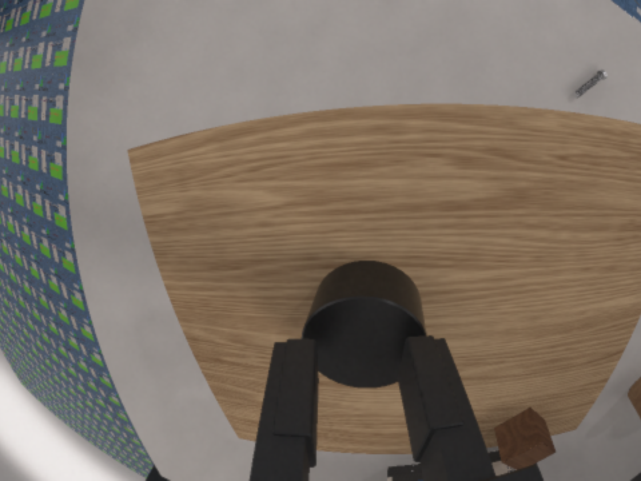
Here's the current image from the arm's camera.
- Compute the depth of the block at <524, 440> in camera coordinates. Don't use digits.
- fourteen centimetres
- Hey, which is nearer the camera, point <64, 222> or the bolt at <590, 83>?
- the bolt at <590, 83>
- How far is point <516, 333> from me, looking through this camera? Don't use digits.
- thirteen centimetres
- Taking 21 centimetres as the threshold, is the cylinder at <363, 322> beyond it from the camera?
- nope
